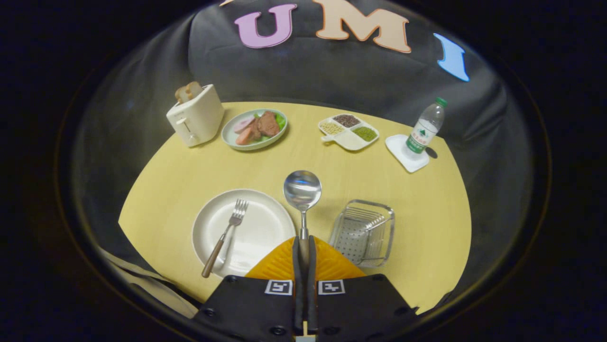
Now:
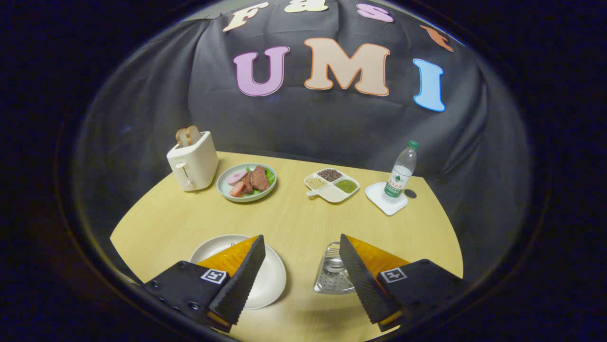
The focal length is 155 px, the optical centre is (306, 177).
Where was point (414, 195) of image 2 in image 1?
[435, 156]
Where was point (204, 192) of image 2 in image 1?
[209, 144]
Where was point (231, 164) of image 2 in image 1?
[237, 112]
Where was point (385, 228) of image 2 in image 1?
[404, 185]
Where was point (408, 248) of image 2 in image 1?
[426, 213]
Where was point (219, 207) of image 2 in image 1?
[225, 159]
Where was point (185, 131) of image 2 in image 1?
[185, 88]
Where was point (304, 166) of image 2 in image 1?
[317, 111]
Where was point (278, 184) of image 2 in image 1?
[289, 128]
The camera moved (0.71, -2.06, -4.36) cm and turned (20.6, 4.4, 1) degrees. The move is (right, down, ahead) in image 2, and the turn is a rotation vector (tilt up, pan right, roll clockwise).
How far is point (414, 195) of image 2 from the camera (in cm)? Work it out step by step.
Same point in image 1: (435, 156)
Lens distortion: too large to triangulate
Depth by eye ≈ 48.2 cm
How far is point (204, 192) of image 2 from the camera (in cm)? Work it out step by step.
Same point in image 1: (209, 144)
Lens distortion: too large to triangulate
Depth by eye ≈ 47.3 cm
